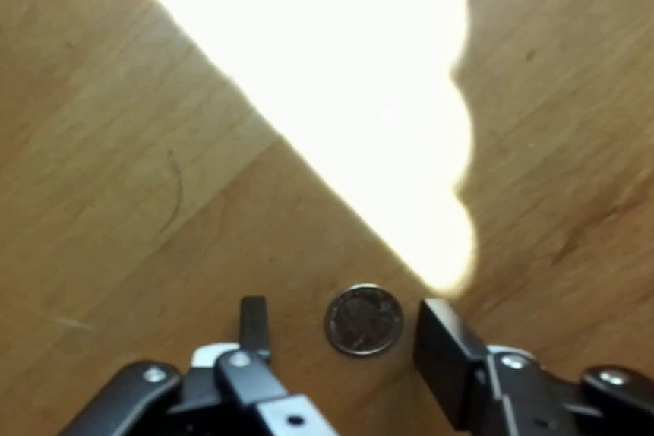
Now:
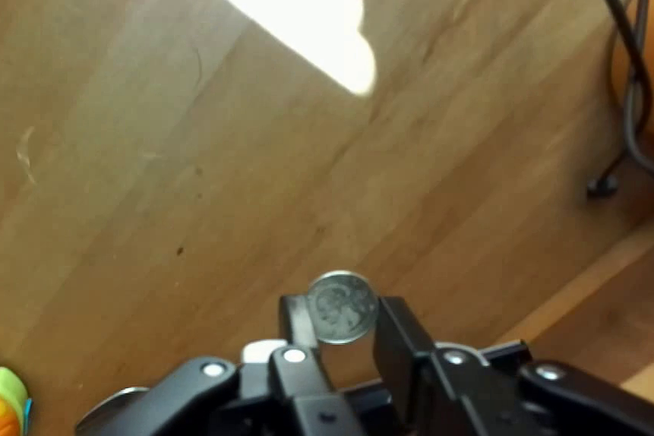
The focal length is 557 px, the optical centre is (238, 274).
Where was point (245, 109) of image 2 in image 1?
[243, 277]
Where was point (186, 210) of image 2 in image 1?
hidden
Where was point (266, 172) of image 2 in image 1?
hidden
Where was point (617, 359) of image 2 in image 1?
out of view
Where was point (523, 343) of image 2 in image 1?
out of view
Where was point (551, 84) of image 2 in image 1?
out of view
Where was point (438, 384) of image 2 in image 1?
on the gripper
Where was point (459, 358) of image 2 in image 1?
on the gripper
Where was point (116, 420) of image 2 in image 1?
on the gripper
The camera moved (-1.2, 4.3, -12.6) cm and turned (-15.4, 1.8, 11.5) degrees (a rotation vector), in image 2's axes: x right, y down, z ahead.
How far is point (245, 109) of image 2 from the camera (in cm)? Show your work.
Match in image 1: (243, 277)
Lens distortion: small
Corrected for the turn = (243, 277) rotated by (15.4, -1.8, -11.5) degrees = (210, 126)
Shift in x = 210 - 245 = -35 px
Pixels from centre = 210 - 238 = -28 px
Depth = (focal length × move right - pixels from centre × move ahead) / shift = (557 × (-1.2) - (-28) × (-12.6)) / (-35) = (-668.4 - 352.8) / (-35) = -1021.2 / (-35) = 29.2 cm
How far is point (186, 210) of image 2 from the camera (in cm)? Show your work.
Match in image 1: hidden, so can't triangulate
Depth ≈ 32.3 cm
